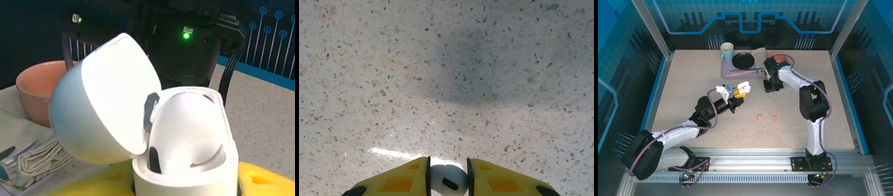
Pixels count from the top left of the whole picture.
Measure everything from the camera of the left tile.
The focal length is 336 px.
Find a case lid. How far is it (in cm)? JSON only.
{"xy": [103, 98], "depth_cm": 6.0}
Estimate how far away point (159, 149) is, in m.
0.065
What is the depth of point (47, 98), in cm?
44.1
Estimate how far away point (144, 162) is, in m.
0.064
